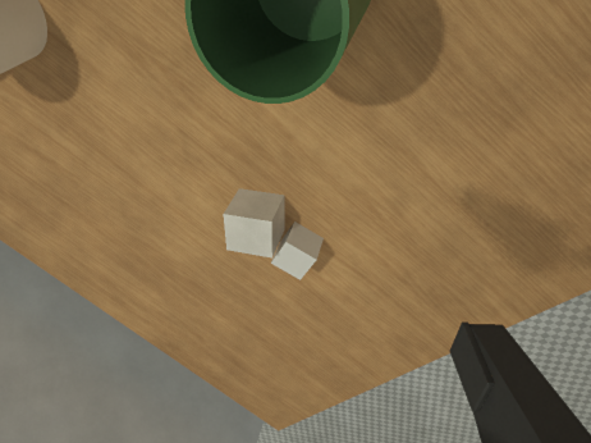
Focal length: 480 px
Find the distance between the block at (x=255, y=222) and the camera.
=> Looks like 37.6 cm.
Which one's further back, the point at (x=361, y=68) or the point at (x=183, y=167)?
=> The more distant is the point at (x=183, y=167).
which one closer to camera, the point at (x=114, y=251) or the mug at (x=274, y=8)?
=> Should be the mug at (x=274, y=8).
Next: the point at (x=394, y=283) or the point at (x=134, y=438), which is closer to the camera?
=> The point at (x=394, y=283), I think.
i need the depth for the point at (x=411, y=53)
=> The camera is 31.5 cm from the point at (x=411, y=53).
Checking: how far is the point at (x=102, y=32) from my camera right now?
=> Approximately 35.6 cm.
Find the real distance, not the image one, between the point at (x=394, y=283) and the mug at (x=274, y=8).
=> Close to 24.5 cm.
